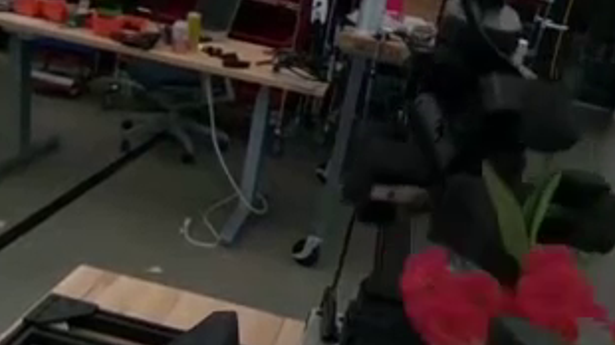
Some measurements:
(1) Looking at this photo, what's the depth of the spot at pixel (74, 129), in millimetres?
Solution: 4002 millimetres
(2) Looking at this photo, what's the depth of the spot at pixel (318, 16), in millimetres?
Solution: 2722 millimetres
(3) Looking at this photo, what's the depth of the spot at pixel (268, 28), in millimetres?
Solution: 3922 millimetres
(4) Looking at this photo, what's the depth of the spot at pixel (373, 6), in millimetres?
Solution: 2628 millimetres
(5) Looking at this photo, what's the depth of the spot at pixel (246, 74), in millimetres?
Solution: 2702 millimetres
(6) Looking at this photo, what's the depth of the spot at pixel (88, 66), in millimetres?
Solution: 4958 millimetres
